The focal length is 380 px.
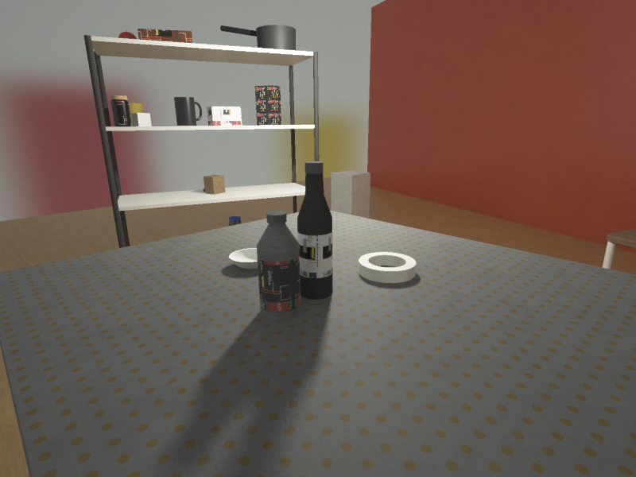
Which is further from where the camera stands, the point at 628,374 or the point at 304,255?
the point at 304,255

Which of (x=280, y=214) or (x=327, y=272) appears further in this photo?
(x=327, y=272)

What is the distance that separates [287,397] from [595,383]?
35.2 centimetres

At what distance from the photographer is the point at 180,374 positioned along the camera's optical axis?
1.511ft

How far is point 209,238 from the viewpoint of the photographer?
1023mm

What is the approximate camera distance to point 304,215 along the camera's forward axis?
0.62 meters

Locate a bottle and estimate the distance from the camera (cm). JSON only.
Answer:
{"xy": [278, 269], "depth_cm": 56.2}

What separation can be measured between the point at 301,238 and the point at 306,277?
0.220ft

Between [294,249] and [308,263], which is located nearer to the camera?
[294,249]

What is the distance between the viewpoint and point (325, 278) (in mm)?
651

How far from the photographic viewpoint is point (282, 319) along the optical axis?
58.6 cm

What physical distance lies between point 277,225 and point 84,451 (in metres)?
0.34

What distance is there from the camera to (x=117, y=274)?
0.78 metres

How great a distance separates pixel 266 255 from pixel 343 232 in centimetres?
53.2

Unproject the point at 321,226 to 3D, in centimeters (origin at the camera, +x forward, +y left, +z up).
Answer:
(62.2, -0.6, 1.9)

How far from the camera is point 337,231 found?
1.08 metres

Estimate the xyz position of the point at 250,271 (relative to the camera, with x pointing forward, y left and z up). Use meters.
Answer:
(0.788, 0.141, -0.068)

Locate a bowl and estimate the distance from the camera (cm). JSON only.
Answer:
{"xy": [245, 257], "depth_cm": 84.5}

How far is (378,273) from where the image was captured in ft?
2.37
